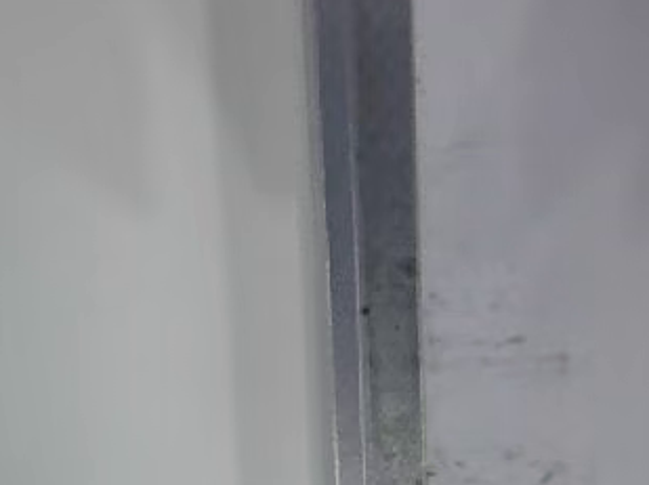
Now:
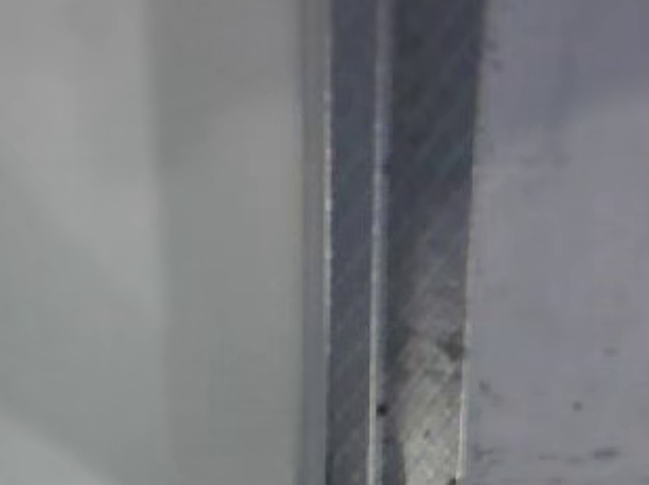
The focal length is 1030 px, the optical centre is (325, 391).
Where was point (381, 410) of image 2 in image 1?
[364, 311]
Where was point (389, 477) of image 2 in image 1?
[373, 356]
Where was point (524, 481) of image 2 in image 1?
[464, 363]
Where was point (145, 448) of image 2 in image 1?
[219, 352]
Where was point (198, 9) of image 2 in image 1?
[246, 75]
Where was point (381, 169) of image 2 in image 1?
[358, 162]
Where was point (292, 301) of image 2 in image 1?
[309, 252]
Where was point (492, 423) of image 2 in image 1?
[440, 323]
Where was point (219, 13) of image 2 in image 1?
[258, 77]
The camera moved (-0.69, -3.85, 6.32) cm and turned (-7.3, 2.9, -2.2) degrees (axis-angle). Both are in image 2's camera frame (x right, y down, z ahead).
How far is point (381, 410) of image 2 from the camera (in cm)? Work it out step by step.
Match in image 1: (364, 311)
Lens distortion: small
Corrected for the turn = (364, 311) rotated by (7.3, -2.9, 2.2) degrees = (318, 178)
Parallax in y = 178 - 410 = -232 px
Pixels from centre = 178 - 391 = -213 px
Depth = (focal length * move down - pixels from centre * move ahead) / parallax = (1030 * (-3.85) - (-213) * 6.32) / (-232) = (-3965.5 - (-1346.16)) / (-232) = -2619.34 / (-232) = 11.3 cm
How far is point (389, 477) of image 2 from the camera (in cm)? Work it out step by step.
Match in image 1: (373, 356)
Lens distortion: small
Corrected for the turn = (373, 356) rotated by (7.3, -2.9, 2.2) degrees = (325, 224)
Parallax in y = 224 - 477 = -253 px
Pixels from centre = 224 - 391 = -167 px
Depth = (focal length * move down - pixels from centre * move ahead) / parallax = (1030 * (-3.85) - (-167) * 6.32) / (-253) = (-3965.5 - (-1055.44)) / (-253) = -2910.06 / (-253) = 11.5 cm
